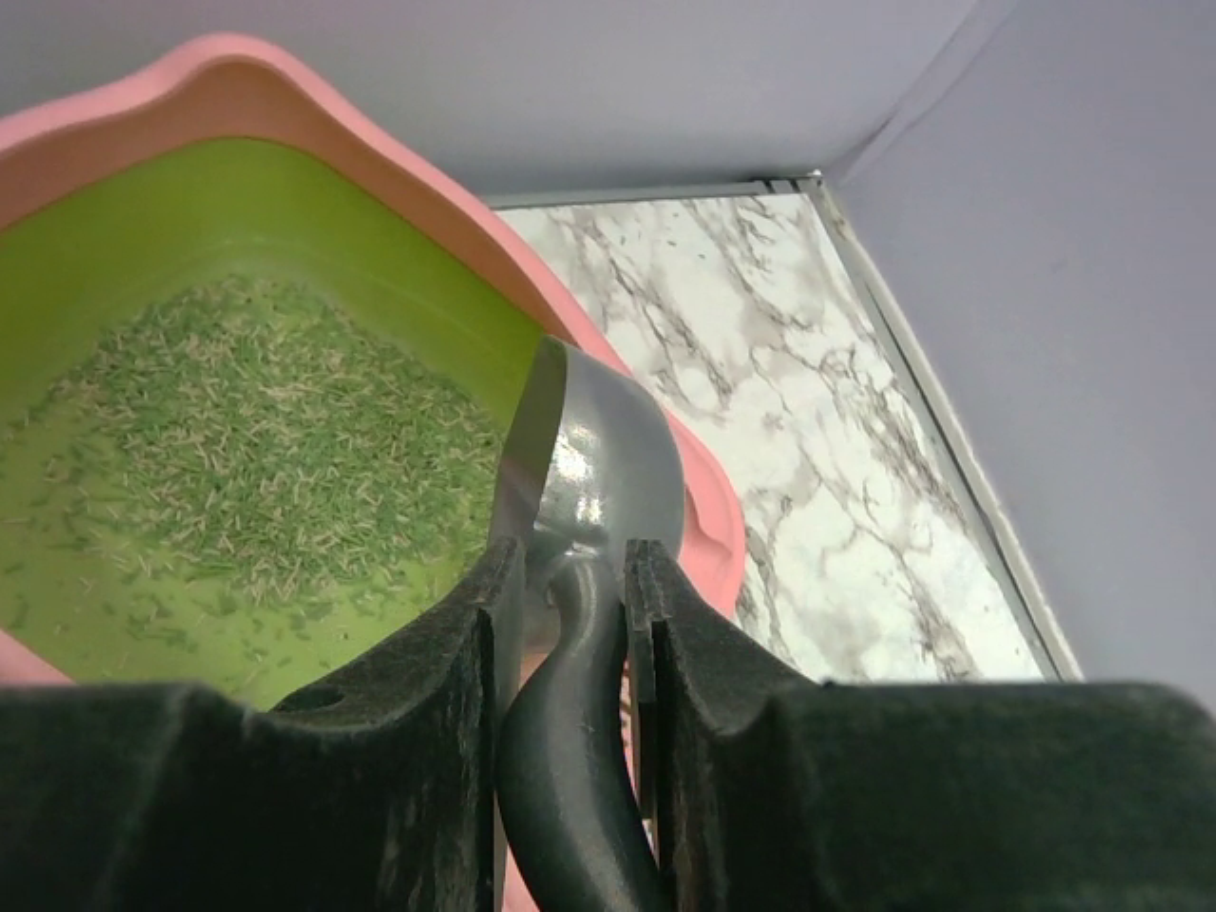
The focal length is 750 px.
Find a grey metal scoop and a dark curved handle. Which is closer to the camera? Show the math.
Grey metal scoop: pixel (589, 474), depth ≈ 16.6 cm
Dark curved handle: pixel (572, 817), depth ≈ 8.9 cm
Compare the depths: 8.9 < 16.6
Closer: dark curved handle
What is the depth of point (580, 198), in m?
0.564
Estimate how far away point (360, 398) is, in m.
0.414
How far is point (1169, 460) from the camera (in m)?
0.479
